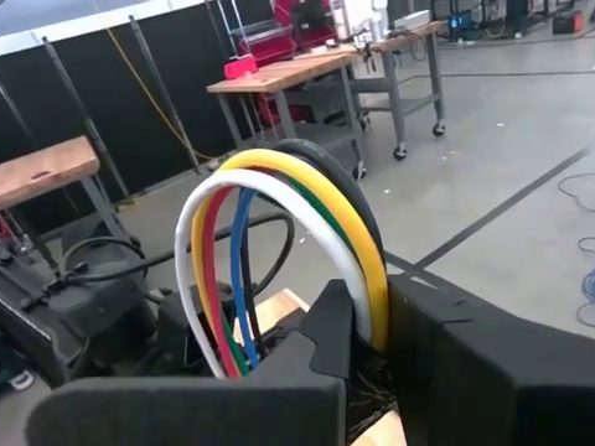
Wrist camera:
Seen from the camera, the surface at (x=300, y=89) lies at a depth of 3.7 meters.
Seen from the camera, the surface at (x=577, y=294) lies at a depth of 1.7 meters.
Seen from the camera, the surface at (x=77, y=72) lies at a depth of 4.0 meters.
